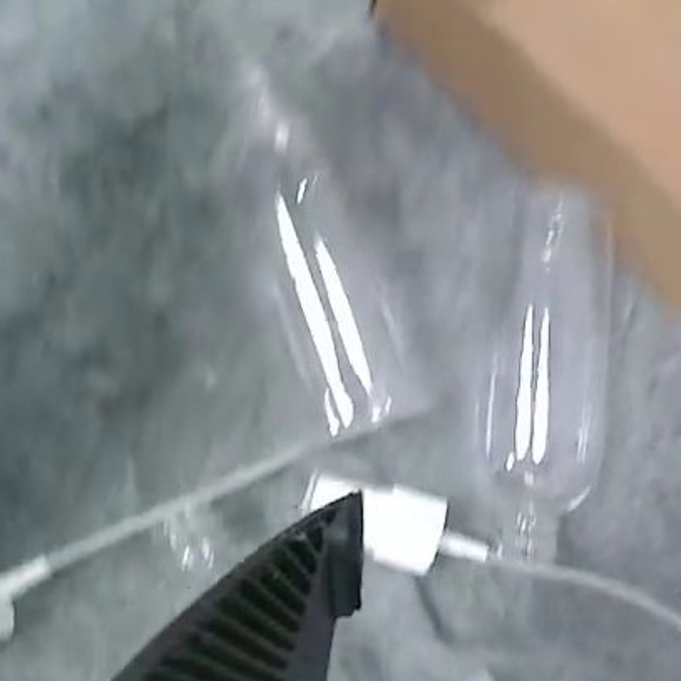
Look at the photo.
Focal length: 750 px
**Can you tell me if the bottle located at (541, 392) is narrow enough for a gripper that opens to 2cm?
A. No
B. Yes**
A.

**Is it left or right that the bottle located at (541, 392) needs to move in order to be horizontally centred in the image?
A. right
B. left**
B.

